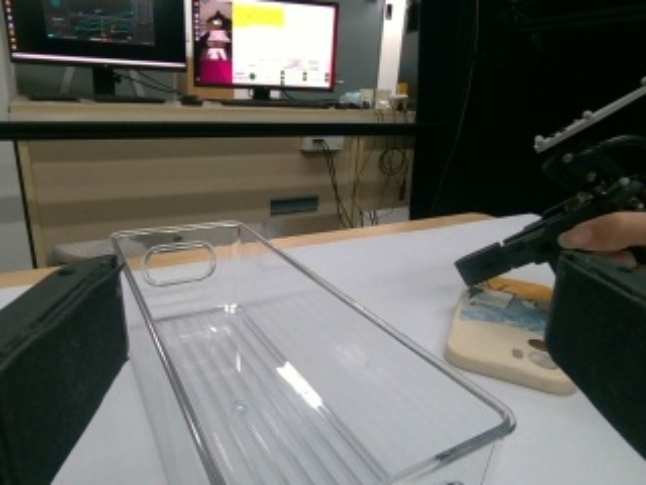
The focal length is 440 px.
Operator: From this vantage point, how far off is the case seen at (x=511, y=338) (millimeters)?
Robot: about 325 millimetres
Operator: From this vantage point, how far off is the tray seen at (x=285, y=372) (millimeters)?
Robot: about 279 millimetres
Operator: From this vantage point, how far off is pixel (x=194, y=302) (millimeters)?
Robot: about 340 millimetres
Operator: From this vantage point, how far off is pixel (x=140, y=134) (millimeters)?
Robot: about 1054 millimetres
Operator: From this vantage point, how far off is pixel (x=97, y=118) (millimeters)?
Robot: about 1253 millimetres
